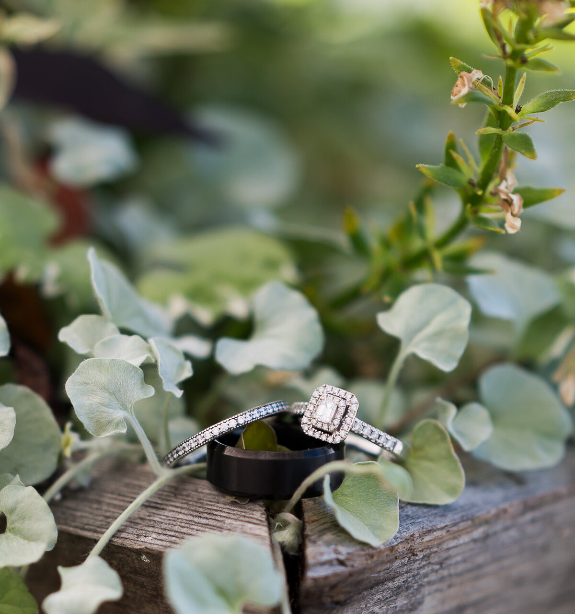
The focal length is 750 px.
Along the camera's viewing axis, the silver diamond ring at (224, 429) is 116 mm out.
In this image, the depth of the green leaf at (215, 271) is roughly 169 mm.
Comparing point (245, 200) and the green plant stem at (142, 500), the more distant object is point (245, 200).
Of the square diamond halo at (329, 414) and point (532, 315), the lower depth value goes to the square diamond halo at (329, 414).
